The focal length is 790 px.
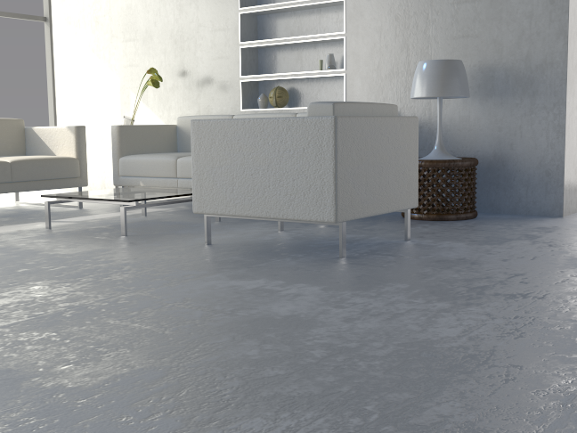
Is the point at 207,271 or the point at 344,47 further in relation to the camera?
the point at 344,47

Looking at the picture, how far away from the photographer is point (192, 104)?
6.32 m

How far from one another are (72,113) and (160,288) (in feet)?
15.9

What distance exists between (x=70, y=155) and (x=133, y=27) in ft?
4.95

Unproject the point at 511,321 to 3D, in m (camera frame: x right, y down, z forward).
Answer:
(0.62, 0.29, 2.22)

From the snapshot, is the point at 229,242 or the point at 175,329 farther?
the point at 229,242

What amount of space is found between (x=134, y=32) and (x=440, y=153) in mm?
3146

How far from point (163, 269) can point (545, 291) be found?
143 centimetres

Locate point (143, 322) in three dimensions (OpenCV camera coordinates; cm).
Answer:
(-41, 30, 225)

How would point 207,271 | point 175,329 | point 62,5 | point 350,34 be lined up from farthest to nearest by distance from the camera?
point 62,5 > point 350,34 > point 207,271 > point 175,329

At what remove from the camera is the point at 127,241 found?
391 cm

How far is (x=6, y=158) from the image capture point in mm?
5336

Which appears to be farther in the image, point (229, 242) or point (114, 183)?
point (114, 183)

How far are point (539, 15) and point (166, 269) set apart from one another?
2866 millimetres

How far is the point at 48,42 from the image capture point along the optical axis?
8393mm

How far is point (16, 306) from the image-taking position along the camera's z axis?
2.47 m

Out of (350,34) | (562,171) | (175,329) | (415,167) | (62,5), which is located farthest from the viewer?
(62,5)

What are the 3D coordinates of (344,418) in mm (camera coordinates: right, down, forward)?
(105, 381, 1489)

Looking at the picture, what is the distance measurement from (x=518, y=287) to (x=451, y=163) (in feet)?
6.38

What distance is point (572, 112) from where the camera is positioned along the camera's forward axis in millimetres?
4738

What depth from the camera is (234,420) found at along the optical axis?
1.48 m

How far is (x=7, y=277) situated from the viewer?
9.78 ft

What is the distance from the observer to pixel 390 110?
370 cm
